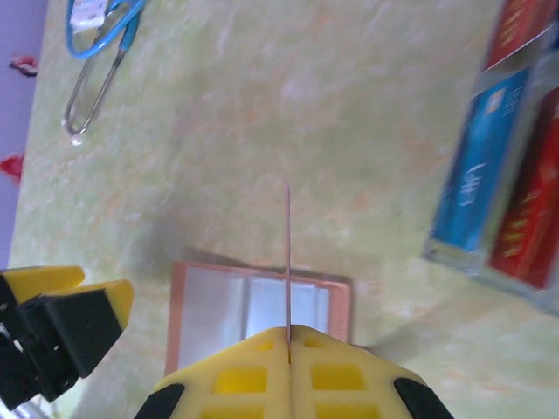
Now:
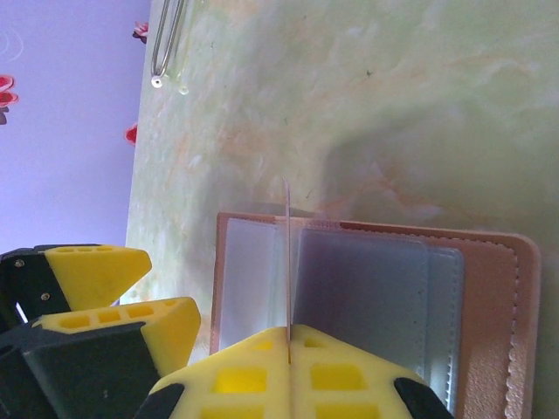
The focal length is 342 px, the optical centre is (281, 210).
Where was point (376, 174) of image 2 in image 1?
[284, 248]
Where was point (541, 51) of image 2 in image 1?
[341, 216]
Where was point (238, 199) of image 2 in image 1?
[187, 251]
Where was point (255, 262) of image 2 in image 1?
[209, 291]
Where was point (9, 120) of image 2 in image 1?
out of view
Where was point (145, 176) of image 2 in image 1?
[47, 216]
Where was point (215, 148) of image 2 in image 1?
[159, 212]
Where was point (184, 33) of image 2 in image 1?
[109, 106]
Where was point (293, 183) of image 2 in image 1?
[234, 246]
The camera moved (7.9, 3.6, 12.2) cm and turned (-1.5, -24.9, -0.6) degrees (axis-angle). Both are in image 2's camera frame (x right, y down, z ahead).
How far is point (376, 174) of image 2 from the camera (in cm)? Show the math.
Same point in image 1: (284, 248)
Lens distortion: small
With the camera's turn undone = (284, 248) rotated by (1.5, 24.9, 0.6) degrees = (443, 243)
Shift in y = 243 - 174 = 69 px
Pixels from centre = 243 - 210 = 33 px
Depth = (focal length * move down - pixels from centre * move ahead) / shift = (342 * 3.6 - 33 * 12.2) / 69 = (1231.2 - 402.6) / 69 = 828.6 / 69 = 12.0 cm
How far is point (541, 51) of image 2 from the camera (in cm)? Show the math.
Same point in image 1: (341, 216)
Lens distortion: small
With the camera's turn undone = (341, 216) rotated by (1.5, 24.9, 0.6) degrees = (519, 209)
Shift in y = 209 - 51 = 158 px
Pixels from centre = 209 - 210 = -1 px
Depth = (focal length * move down - pixels from centre * move ahead) / shift = (342 * 3.6 - (-1) * 12.2) / 158 = (1231.2 - (-12.2)) / 158 = 1243.4 / 158 = 7.9 cm
